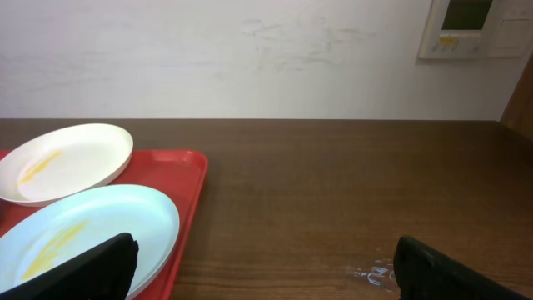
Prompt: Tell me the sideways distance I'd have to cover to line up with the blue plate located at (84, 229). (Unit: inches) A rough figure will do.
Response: left 8

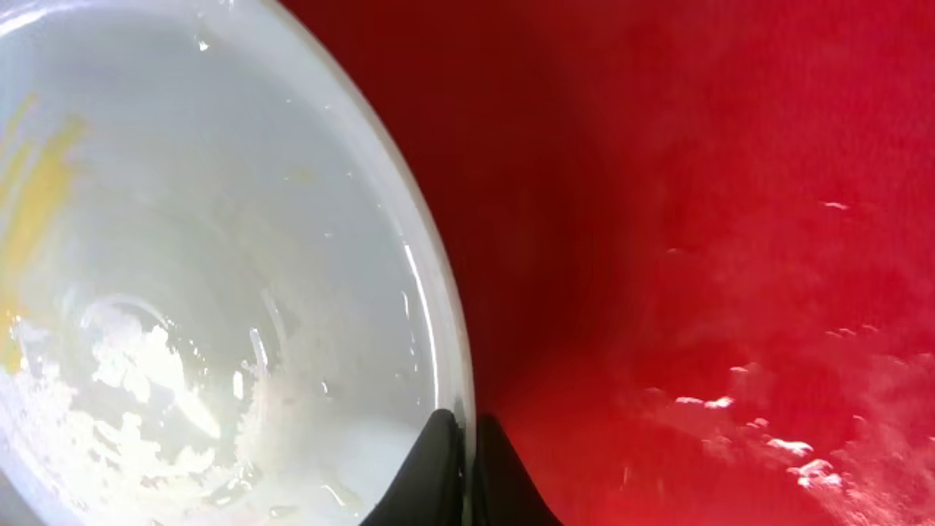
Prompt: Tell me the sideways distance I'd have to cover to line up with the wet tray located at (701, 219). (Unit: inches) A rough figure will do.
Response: right 2

